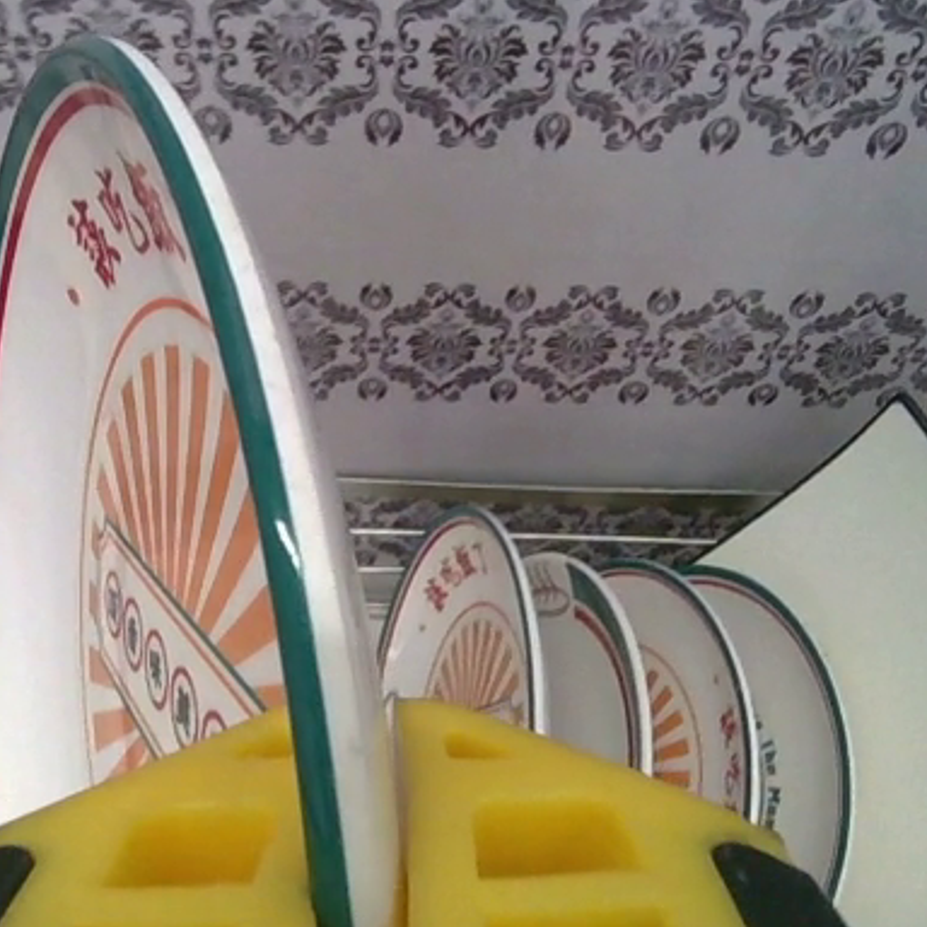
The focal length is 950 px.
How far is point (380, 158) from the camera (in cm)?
34.1
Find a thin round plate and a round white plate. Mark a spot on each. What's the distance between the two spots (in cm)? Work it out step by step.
Thin round plate: pixel (802, 732), depth: about 35.0 cm
Round white plate: pixel (592, 667), depth: about 37.7 cm
Offset in the image plane: about 7.4 cm
Depth offset = 37.7 - 35.0 = 2.7 cm
Straight-line distance = sqrt(offset in the image plane^2 + depth offset^2) = sqrt(7.4^2 + 2.7^2) = 7.9 cm
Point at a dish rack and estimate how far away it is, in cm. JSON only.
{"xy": [599, 527], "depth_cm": 50.4}
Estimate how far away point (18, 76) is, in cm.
31.7
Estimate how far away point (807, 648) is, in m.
0.35
